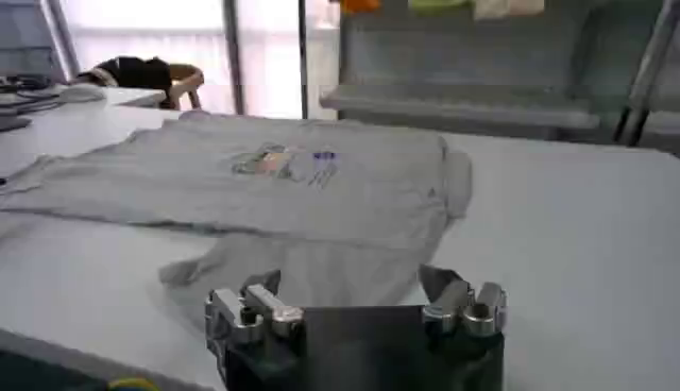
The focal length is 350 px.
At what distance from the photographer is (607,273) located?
0.31 meters

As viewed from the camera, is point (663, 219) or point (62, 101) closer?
point (663, 219)

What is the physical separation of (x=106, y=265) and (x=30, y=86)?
104.6 cm

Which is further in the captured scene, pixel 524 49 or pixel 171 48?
pixel 171 48

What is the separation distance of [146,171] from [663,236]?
0.64m

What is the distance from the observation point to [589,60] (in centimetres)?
127.2

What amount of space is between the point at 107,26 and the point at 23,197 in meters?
2.27

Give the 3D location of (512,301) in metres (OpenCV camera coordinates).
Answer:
(0.135, 0.079, 0.280)

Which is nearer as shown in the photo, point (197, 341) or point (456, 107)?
point (197, 341)

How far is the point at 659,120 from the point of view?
3.370 ft

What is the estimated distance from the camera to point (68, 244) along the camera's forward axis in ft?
1.12

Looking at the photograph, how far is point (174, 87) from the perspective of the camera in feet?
5.10

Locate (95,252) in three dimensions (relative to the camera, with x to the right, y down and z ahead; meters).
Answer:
(-0.237, 0.048, 0.332)

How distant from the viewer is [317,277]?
30.0 cm

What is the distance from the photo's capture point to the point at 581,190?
0.46 m

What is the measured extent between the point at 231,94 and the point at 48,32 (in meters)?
1.17

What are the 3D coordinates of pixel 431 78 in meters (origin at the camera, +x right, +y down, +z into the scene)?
(0.376, -0.531, 1.504)

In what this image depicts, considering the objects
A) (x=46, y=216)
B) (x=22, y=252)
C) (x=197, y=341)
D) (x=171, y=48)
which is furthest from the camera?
(x=171, y=48)

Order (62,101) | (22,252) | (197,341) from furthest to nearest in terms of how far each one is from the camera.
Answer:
(62,101) > (22,252) > (197,341)

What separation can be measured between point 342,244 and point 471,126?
51.04 inches

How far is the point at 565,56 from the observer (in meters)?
1.33

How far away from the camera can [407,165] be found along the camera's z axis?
0.53m

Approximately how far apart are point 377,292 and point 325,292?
0.138 feet
